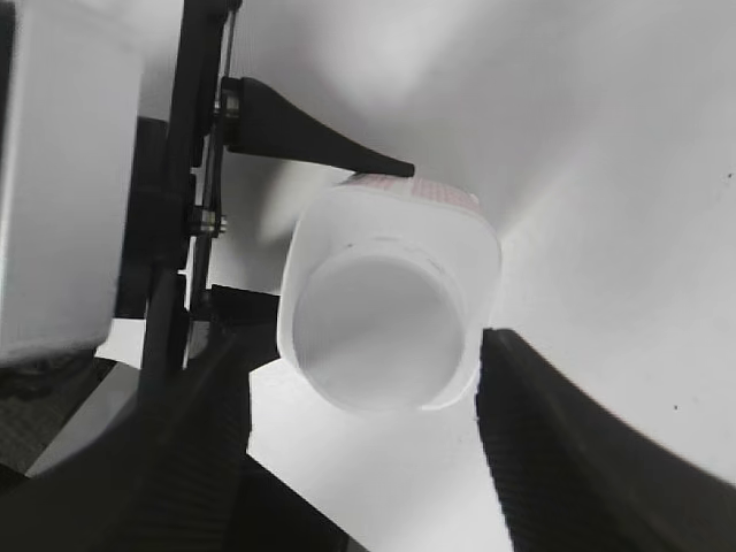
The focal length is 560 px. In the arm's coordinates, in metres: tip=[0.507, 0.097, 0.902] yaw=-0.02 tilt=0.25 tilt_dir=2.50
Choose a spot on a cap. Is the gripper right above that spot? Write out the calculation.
Cap: pixel (384, 329)
Going straight down, the gripper lands at: (367, 367)
Offset right in the image ~ 0.004 m
Offset up in the image ~ 0.008 m
Image right, in the arm's axes = (cos(yaw), sin(yaw)) = (cos(-0.02), sin(-0.02)) = (1.000, -0.020)
Image up, in the arm's axes = (-sin(yaw), cos(yaw)) = (0.020, 1.000)
Move = offset right * image right + offset up * image up = 0.004 * (1.000, -0.020) + 0.008 * (0.020, 1.000) = (0.004, 0.008) m
Target = tip + move = (0.507, 0.097) + (0.004, 0.008) = (0.511, 0.105) m
Length of the move = sqrt(0.004**2 + 0.008**2) = 0.009 m
Lined up (within 0.02 m)? 0.009 < 0.02, so yes
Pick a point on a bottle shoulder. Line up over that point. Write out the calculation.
Bottle shoulder: pixel (459, 242)
Going straight down, the gripper lands at: (367, 367)
Offset right in the image ~ 0.019 m
Offset up in the image ~ 0.021 m
Image right, in the arm's axes = (cos(yaw), sin(yaw)) = (cos(-0.02), sin(-0.02)) = (1.000, -0.020)
Image up, in the arm's axes = (-sin(yaw), cos(yaw)) = (0.020, 1.000)
Move = offset right * image right + offset up * image up = 0.019 * (1.000, -0.020) + 0.021 * (0.020, 1.000) = (0.019, 0.021) m
Target = tip + move = (0.507, 0.097) + (0.019, 0.021) = (0.526, 0.118) m
Length of the move = sqrt(0.019**2 + 0.021**2) = 0.028 m
Lined up already (within 0.02 m)? 0.028 >= 0.02, so no
